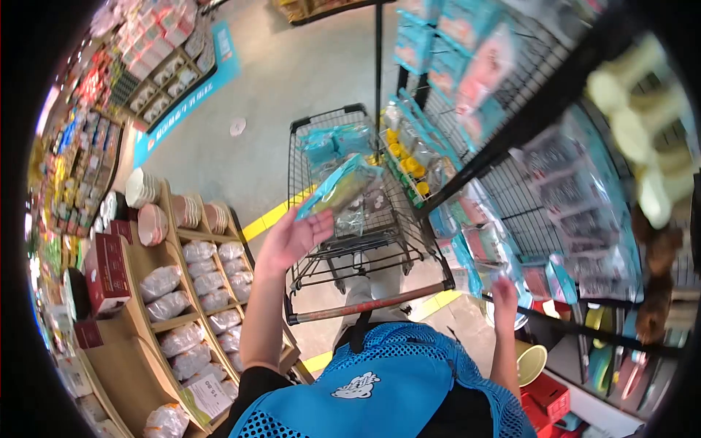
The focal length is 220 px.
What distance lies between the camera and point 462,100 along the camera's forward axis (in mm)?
348

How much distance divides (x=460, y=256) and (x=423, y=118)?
0.631 m

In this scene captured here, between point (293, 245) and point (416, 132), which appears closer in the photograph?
point (293, 245)

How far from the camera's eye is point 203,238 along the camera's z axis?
3.204ft

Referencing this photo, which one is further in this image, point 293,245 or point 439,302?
point 439,302

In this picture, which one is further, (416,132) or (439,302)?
(439,302)

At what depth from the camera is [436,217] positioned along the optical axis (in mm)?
1119

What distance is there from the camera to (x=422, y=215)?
1327mm

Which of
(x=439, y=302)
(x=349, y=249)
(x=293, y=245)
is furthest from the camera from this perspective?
(x=439, y=302)

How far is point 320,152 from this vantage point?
91.2 centimetres

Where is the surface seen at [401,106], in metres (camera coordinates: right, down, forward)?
(0.139, -0.479, 0.827)

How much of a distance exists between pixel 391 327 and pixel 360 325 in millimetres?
89

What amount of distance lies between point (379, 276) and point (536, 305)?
1.034 m

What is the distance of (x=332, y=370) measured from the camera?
303 millimetres

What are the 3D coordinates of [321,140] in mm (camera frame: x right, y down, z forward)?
(-193, -348, 887)

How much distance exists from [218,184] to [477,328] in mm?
2437

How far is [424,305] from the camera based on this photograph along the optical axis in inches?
52.93

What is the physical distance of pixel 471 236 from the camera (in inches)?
33.41

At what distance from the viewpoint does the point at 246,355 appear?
30.5cm

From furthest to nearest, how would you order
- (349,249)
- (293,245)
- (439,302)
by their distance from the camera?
(439,302) > (349,249) > (293,245)

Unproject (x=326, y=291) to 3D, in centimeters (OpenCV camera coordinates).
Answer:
(-27.2, 45.4, 141.2)

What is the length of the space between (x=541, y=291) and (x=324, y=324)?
4.166ft

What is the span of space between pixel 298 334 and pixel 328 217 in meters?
1.292
